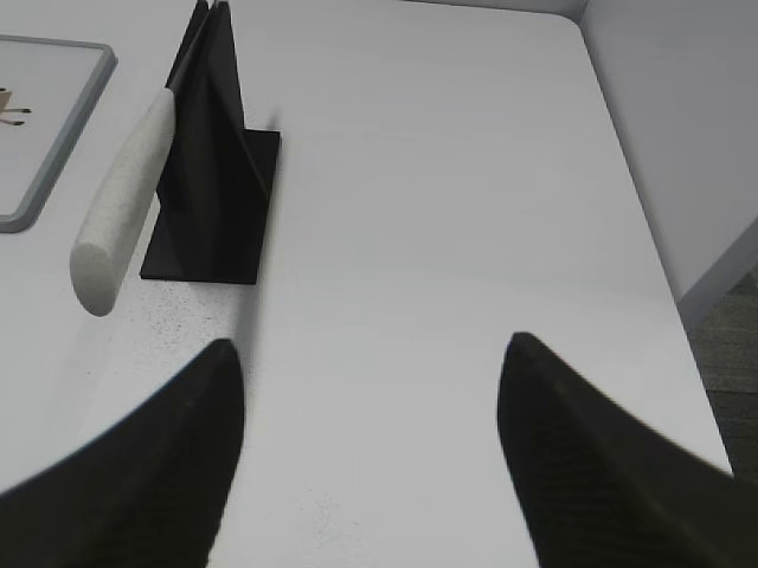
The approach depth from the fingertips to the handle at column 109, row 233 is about thirteen centimetres.
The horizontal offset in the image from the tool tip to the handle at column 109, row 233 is eleven centimetres to the left.
